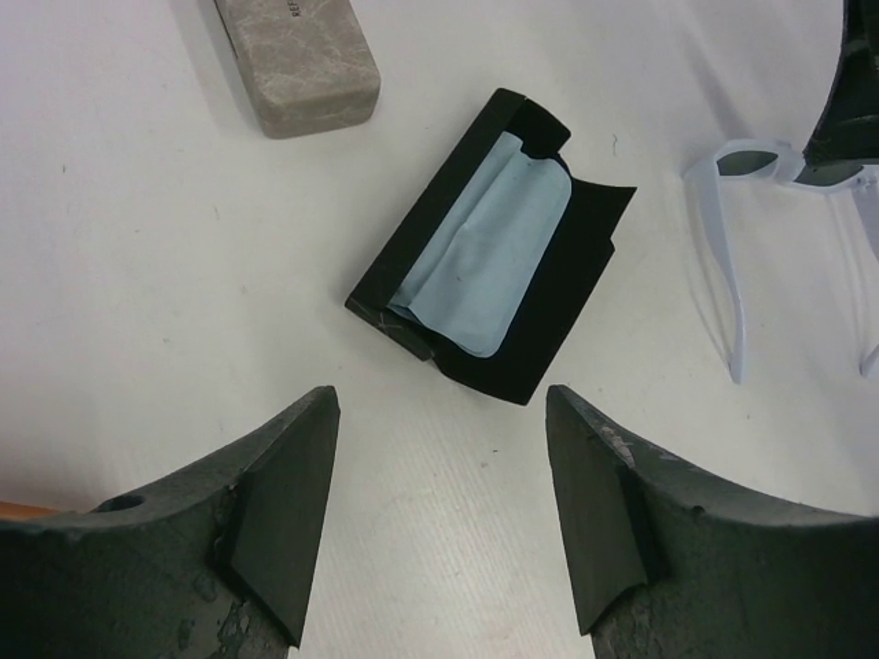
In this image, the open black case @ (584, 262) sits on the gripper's right.
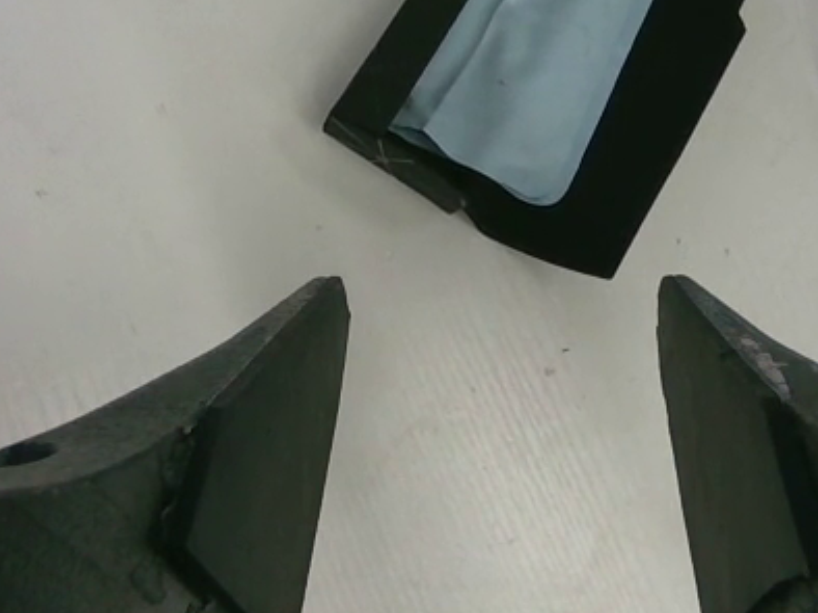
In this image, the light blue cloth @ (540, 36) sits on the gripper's right.
